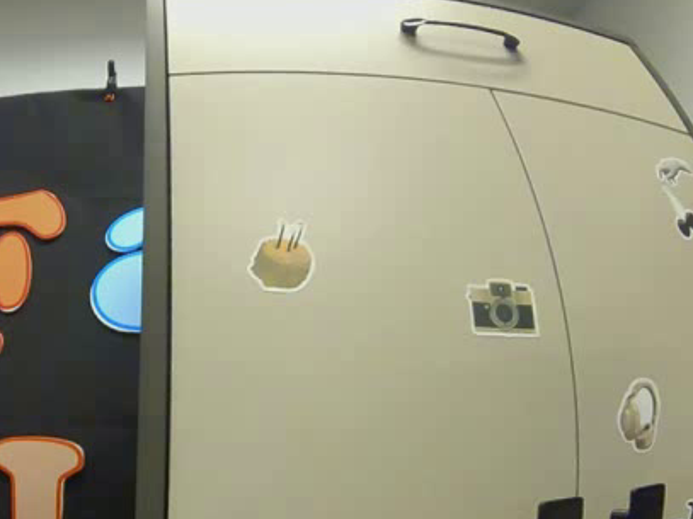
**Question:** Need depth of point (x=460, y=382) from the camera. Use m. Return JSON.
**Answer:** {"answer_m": 0.319}

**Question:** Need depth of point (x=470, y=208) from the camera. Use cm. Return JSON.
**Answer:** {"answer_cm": 37.9}

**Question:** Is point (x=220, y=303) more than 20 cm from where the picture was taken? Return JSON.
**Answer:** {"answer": true}

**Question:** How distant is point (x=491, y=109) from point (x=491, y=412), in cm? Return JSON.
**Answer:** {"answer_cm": 26.9}

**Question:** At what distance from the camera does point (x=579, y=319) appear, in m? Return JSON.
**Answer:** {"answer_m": 0.356}

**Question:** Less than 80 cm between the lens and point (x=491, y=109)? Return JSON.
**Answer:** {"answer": true}

